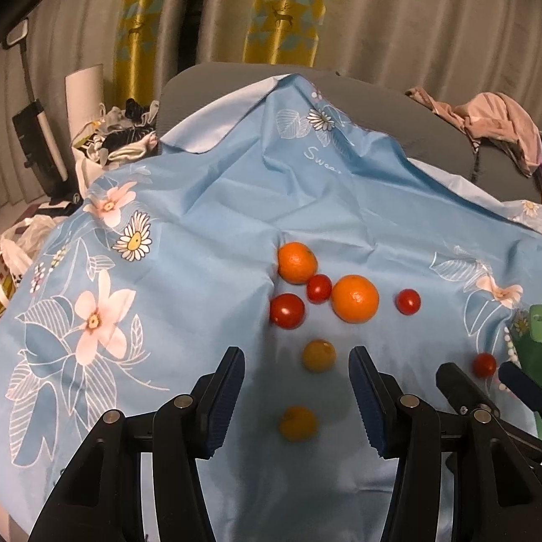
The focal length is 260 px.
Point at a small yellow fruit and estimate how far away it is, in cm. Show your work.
Position in the image: (319, 355)
Opposite edges: (301, 356), (336, 356)
Apparent size = 336 - 301 = 35 px
True size ≈ 2.8 cm
Depth = focal length · true size / apparent size = 260 · 2.8 / 35 = 20.8 cm
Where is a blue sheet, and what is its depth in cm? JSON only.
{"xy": [201, 259], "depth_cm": 23.1}
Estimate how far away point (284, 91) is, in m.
0.393
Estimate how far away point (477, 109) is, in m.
0.406
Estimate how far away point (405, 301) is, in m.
0.251
